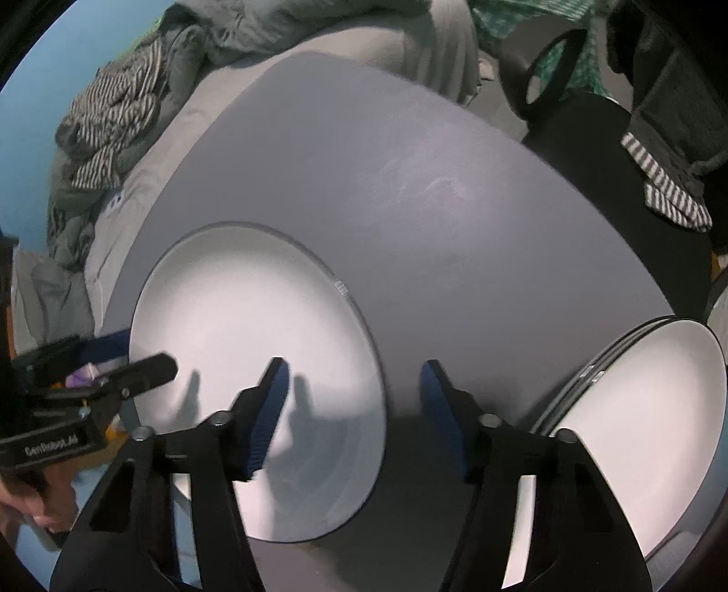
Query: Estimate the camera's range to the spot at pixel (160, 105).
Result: Depth: 538mm.
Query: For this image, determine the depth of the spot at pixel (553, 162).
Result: Its depth is about 292mm.
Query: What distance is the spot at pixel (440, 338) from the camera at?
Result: It's about 123mm away.
